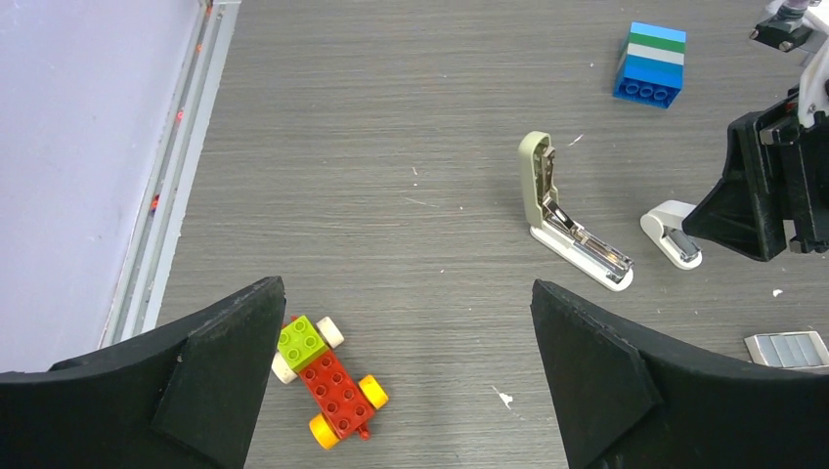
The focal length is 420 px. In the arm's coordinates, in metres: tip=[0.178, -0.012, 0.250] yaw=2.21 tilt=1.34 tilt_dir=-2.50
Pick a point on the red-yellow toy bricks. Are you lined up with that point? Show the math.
Red-yellow toy bricks: at (332, 386)
Going straight down, the gripper lands at: (414, 383)
Gap right in the picture ≈ -0.066 m
Gap up in the picture ≈ -0.006 m
Picture right, in the arm's axes = (cos(yaw), sin(yaw)) = (cos(2.21), sin(2.21)) = (-0.597, 0.803)
Picture up, in the arm's axes = (-sin(yaw), cos(yaw)) = (-0.803, -0.597)
Move = gap right × picture right + gap up × picture up = -0.066 × (-0.597, 0.803) + (-0.006) × (-0.803, -0.597) = (0.044, -0.049) m
New position = tip + move = (0.178, -0.012) + (0.044, -0.049) = (0.222, -0.061) m
Distance to move = √(0.044² + (-0.049)²) = 0.066 m
Lined up (within 0.02 m)? 0.066 ≥ 0.02, so no
